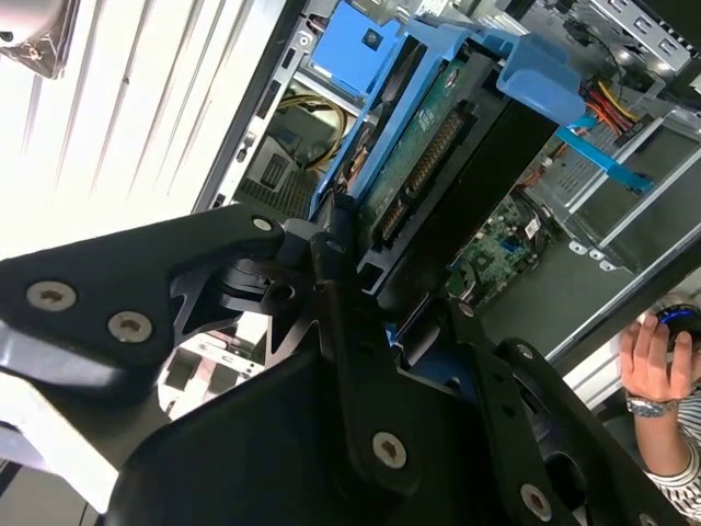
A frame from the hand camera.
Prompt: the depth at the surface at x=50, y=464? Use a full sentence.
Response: The camera is separated from the surface at x=50, y=464 by 6.6 cm.

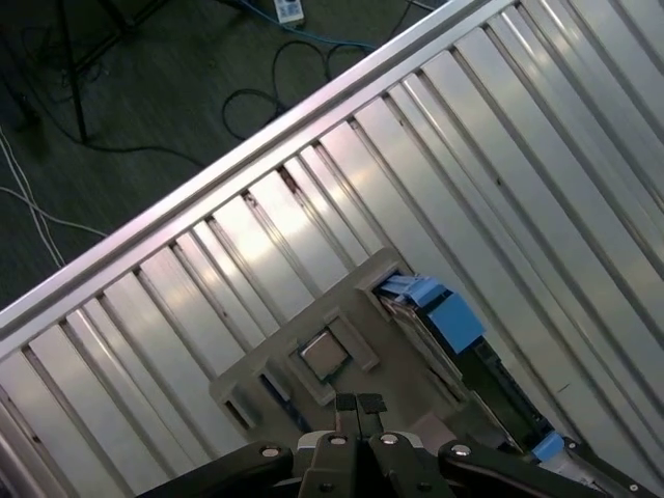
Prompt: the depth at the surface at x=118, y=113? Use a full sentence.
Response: The camera is separated from the surface at x=118, y=113 by 120.4 cm.

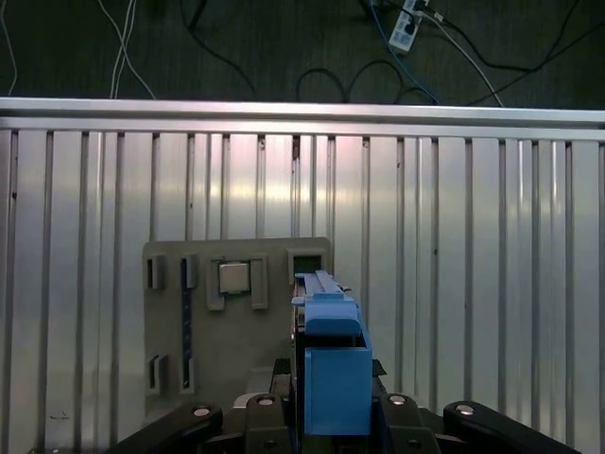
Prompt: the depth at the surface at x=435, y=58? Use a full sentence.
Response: The camera is separated from the surface at x=435, y=58 by 130.4 cm.

